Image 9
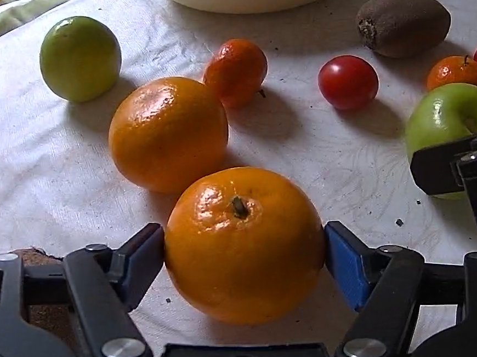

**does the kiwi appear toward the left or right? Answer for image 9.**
right

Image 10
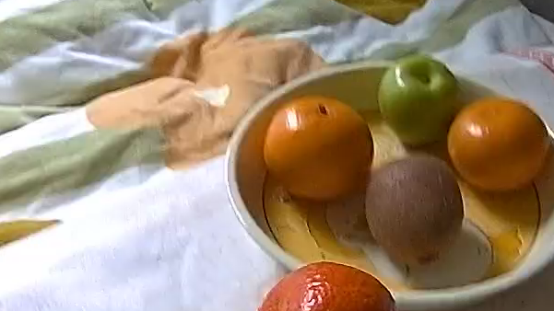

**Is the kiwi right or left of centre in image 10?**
right

